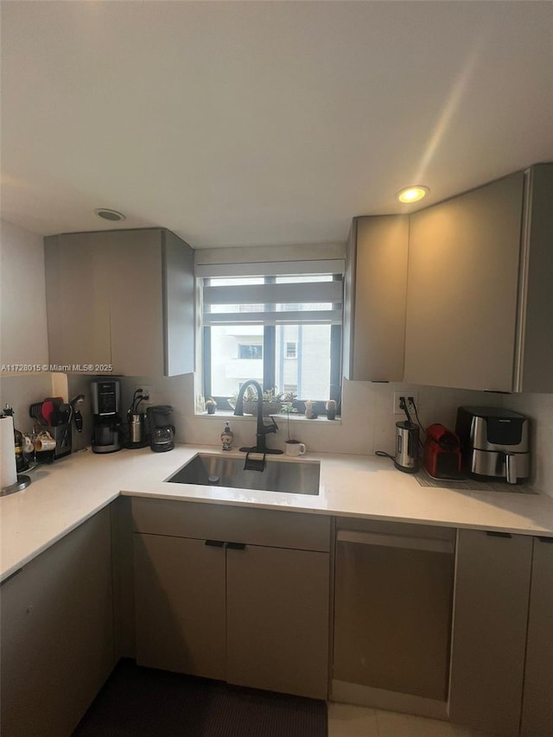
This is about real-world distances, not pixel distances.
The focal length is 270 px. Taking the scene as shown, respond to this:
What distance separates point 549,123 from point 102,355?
2.07 metres

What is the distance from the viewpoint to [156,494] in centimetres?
123

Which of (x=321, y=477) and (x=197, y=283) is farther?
(x=197, y=283)

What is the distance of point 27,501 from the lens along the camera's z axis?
1.14 metres

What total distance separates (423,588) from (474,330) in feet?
3.51

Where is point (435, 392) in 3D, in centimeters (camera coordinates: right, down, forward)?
(95, 14, 163)

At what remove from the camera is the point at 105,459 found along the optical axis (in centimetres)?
163

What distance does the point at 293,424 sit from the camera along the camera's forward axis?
1.79 m

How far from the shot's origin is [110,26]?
1.84 ft

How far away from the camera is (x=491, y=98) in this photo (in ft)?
2.33

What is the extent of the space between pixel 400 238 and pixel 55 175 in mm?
1492

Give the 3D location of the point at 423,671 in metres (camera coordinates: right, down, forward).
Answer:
(0.60, 1.24, 1.12)

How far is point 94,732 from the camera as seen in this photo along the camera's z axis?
3.59ft

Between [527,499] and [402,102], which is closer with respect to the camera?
[402,102]

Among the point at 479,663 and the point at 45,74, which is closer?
the point at 45,74

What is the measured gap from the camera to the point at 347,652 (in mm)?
1156

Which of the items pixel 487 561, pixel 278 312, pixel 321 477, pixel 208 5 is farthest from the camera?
pixel 278 312

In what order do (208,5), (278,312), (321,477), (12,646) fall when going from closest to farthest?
(208,5), (12,646), (321,477), (278,312)

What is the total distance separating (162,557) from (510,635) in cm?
143

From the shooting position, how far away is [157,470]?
1.48 metres

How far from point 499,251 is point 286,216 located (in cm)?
94

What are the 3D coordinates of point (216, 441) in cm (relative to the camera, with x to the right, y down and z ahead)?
(-41, 50, 189)

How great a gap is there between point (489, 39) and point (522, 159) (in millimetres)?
545
